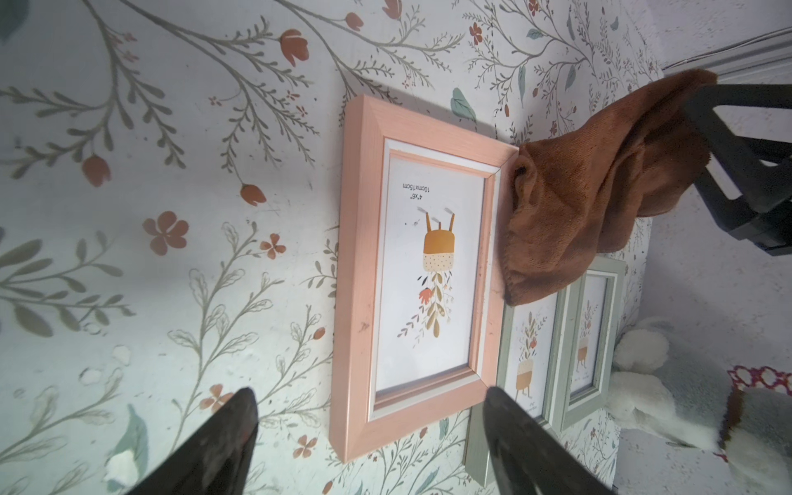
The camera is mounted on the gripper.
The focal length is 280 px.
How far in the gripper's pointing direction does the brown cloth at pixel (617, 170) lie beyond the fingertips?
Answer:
168 millimeters.
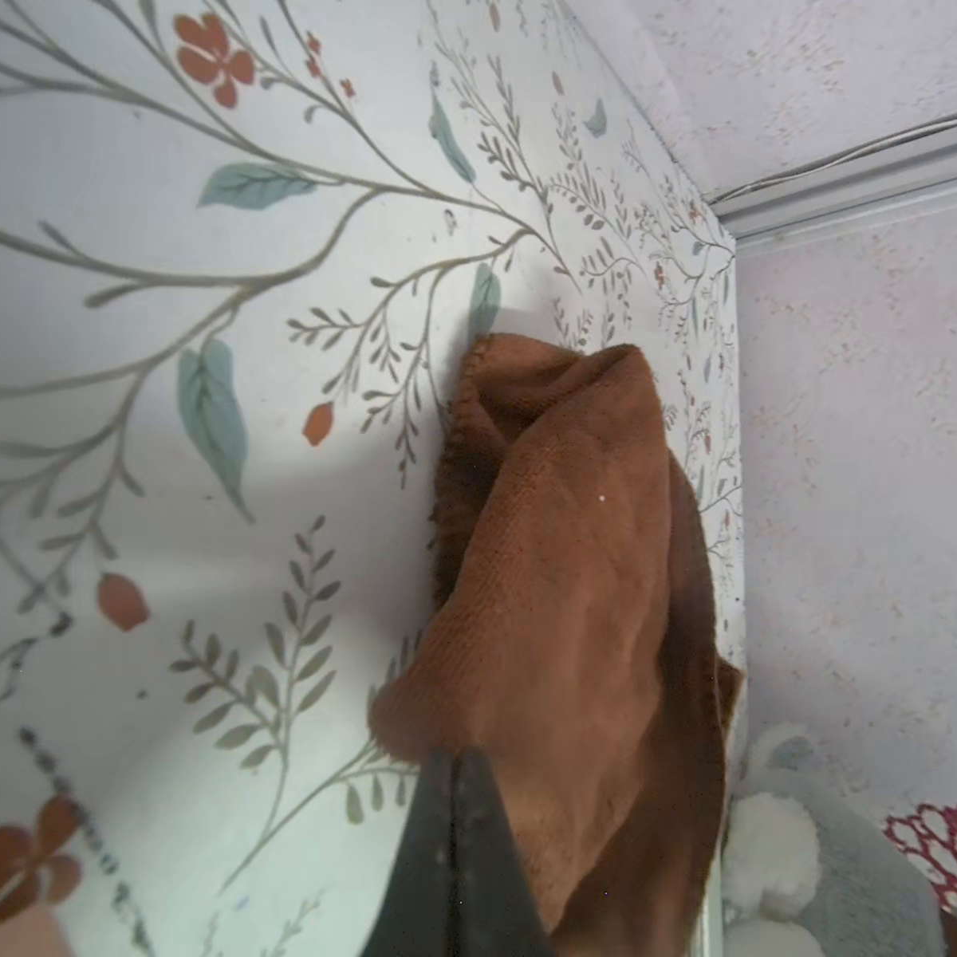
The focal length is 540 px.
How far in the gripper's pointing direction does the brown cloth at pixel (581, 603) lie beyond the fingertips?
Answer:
50 millimeters.
